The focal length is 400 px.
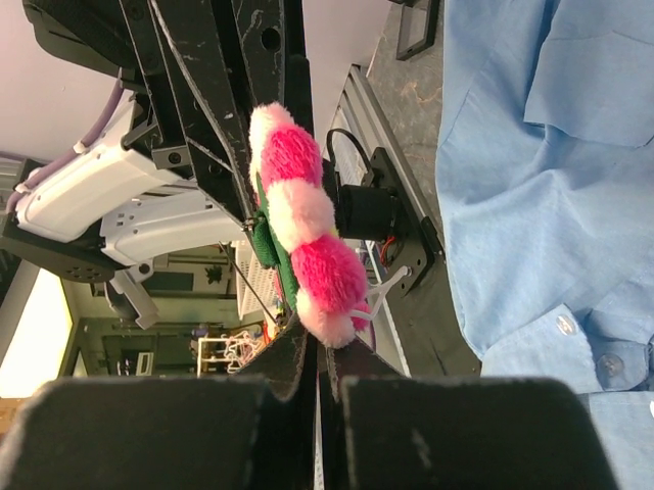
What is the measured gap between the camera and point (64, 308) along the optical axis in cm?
455.0

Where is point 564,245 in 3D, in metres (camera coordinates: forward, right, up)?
(0.243, 0.147, 0.000)

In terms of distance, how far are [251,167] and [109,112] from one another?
270mm

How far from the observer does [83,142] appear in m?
0.33

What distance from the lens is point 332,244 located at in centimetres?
8.6

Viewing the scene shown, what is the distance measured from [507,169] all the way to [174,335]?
561.5cm

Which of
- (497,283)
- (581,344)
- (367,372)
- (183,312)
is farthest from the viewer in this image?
(183,312)

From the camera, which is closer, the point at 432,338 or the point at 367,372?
the point at 367,372

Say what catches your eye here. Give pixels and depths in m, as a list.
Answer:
- light blue garment (542,153): 0.255 m
- brooch (301,225): 0.083 m

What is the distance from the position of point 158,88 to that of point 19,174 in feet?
2.21

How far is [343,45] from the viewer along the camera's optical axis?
0.62 meters

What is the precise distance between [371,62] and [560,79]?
376mm

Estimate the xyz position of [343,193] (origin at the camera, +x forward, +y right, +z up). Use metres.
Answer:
(0.443, 0.021, 0.058)

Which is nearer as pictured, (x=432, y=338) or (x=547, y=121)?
(x=547, y=121)

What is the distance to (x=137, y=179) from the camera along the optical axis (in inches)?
13.09

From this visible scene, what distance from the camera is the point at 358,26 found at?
602 mm

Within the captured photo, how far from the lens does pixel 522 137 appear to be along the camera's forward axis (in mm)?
270

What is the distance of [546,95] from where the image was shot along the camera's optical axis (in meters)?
0.25
